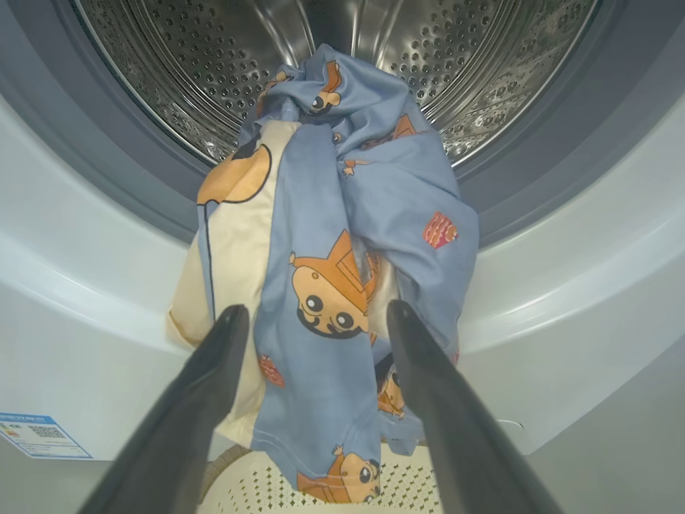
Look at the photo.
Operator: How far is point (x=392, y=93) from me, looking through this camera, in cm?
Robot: 20.8 cm
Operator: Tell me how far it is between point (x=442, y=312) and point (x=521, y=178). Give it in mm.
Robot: 84 mm
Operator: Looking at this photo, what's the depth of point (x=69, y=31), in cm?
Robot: 14.3 cm
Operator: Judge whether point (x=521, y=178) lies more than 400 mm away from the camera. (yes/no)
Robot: no
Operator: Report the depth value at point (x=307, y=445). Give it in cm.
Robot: 16.7 cm
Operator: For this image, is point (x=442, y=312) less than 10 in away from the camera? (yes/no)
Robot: yes
